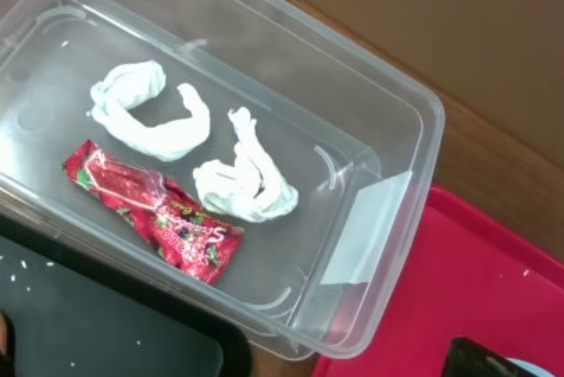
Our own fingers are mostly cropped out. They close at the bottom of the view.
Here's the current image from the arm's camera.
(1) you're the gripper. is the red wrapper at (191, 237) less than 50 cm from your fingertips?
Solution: Yep.
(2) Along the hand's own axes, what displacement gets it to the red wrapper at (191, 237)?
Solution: Left: 2.5 cm, down: 9.2 cm, forward: 20.7 cm.
